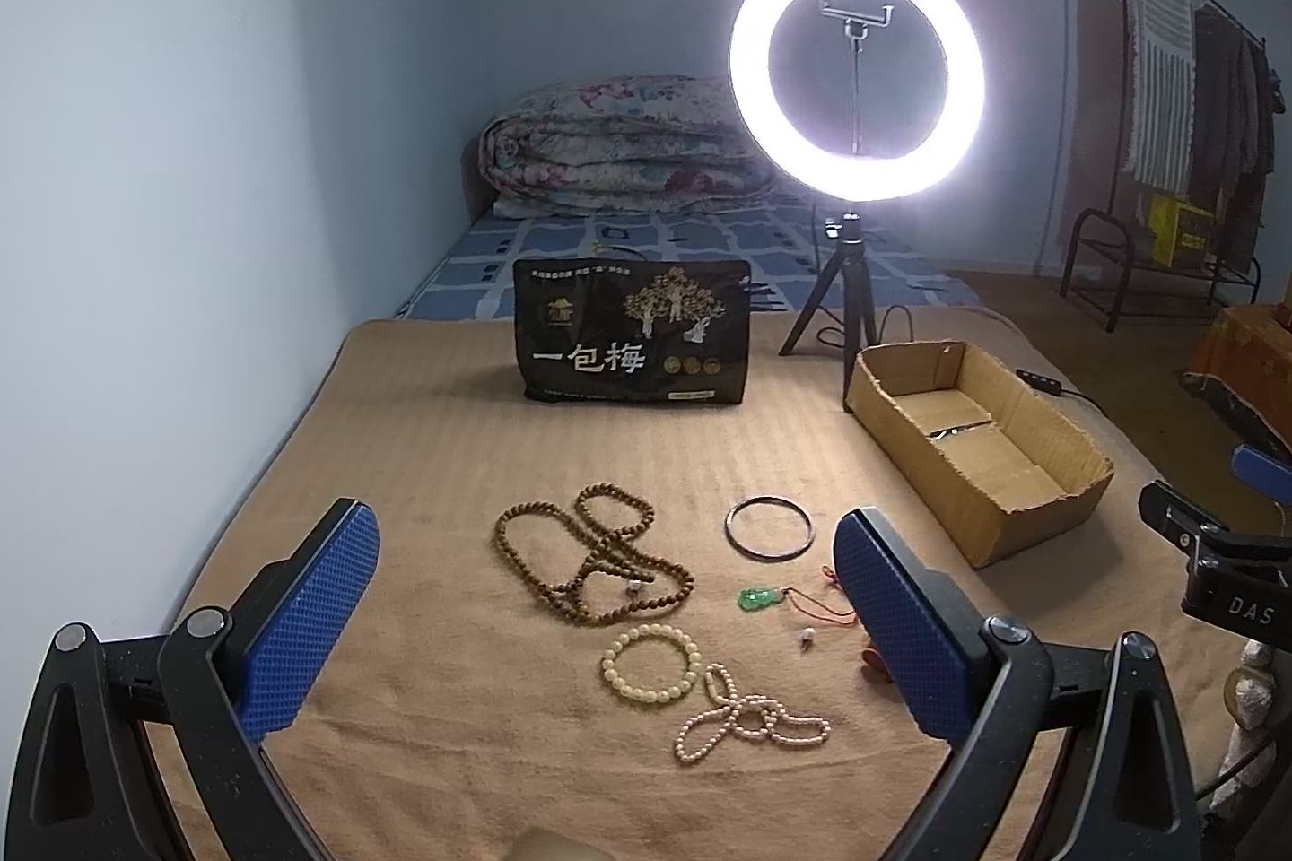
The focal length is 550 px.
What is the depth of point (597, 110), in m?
1.164
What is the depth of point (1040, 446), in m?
0.414
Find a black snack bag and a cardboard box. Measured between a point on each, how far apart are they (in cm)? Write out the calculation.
Black snack bag: pixel (600, 329), depth ≈ 55.2 cm
Cardboard box: pixel (1009, 482), depth ≈ 39.8 cm
Gap in the image plane ≈ 40.5 cm
Depth gap = 55.2 - 39.8 = 15.4 cm
Straight-line distance = sqrt(gap in the image plane^2 + depth gap^2) = sqrt(40.5^2 + 15.4^2) = 43.3 cm
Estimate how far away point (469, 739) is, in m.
0.259
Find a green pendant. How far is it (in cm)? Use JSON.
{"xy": [760, 596], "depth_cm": 34.6}
